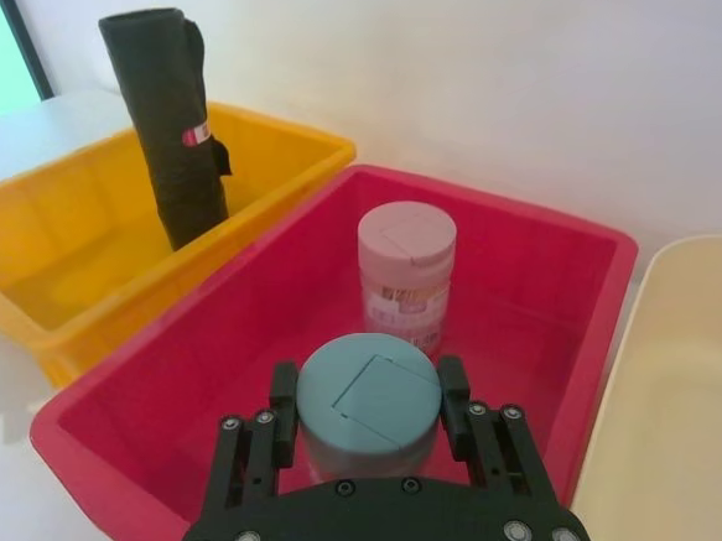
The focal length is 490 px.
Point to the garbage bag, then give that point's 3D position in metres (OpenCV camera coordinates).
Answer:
(171, 119), at (-0.117, -0.093, 0.297)

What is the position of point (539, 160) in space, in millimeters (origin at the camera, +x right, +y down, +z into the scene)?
(125, -77, 343)

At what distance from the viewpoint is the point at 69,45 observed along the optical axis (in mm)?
646

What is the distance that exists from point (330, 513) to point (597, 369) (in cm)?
12.8

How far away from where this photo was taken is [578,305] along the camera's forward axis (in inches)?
11.15

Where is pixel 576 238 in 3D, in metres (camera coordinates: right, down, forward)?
(0.117, -0.017, 0.266)

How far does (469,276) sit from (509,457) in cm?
18.4

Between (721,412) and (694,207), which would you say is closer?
(721,412)

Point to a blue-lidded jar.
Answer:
(367, 401)

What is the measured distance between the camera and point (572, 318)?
11.42 inches

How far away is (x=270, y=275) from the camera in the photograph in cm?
26.8

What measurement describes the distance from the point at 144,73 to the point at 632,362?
0.32 metres

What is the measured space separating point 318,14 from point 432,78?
0.363 ft

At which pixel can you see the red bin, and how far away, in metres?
(548,286), 0.289 metres

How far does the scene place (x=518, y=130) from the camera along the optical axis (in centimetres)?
34.1

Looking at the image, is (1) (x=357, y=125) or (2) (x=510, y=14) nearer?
(2) (x=510, y=14)

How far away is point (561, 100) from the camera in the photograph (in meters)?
0.32

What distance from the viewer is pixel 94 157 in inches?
14.07

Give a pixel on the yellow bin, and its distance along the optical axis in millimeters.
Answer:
(63, 242), 358 millimeters

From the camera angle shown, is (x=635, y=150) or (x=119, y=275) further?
(x=119, y=275)

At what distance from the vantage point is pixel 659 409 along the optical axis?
0.26m
